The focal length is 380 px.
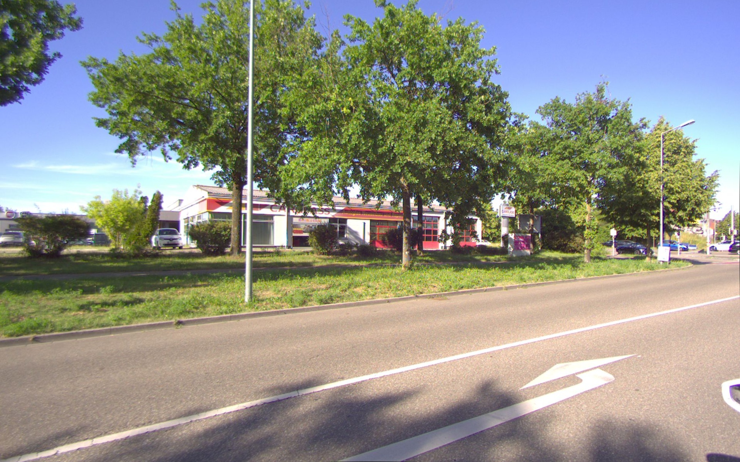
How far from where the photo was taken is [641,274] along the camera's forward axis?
17.7 metres

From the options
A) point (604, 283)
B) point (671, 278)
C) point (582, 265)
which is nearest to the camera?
point (604, 283)

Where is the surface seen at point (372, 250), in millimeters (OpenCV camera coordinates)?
(3, 1031, 23977)

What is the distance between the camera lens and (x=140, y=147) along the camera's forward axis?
68.6 ft

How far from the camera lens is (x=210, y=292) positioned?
30.5 ft

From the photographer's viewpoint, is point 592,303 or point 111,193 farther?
point 111,193

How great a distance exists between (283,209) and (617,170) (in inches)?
924

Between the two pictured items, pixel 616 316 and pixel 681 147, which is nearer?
pixel 616 316

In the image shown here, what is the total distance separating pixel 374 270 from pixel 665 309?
8494 mm

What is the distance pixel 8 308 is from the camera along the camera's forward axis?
22.7 ft

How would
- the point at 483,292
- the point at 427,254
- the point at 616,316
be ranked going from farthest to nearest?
the point at 427,254 > the point at 483,292 > the point at 616,316

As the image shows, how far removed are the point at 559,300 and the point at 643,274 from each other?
1085 centimetres

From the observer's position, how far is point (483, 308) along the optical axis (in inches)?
340

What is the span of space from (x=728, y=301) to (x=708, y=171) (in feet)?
69.3

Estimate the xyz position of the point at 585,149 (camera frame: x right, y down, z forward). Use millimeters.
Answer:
(11530, -4375, 20552)

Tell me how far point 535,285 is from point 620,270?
8.85 m

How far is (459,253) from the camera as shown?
26002mm

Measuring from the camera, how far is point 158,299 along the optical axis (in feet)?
27.2

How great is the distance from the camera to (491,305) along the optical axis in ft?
29.9

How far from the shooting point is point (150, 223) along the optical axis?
3389 centimetres

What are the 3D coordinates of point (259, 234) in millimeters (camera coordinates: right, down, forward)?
(-9211, 72, 30952)

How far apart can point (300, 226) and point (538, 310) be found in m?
26.3

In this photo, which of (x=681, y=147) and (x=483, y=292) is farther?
(x=681, y=147)
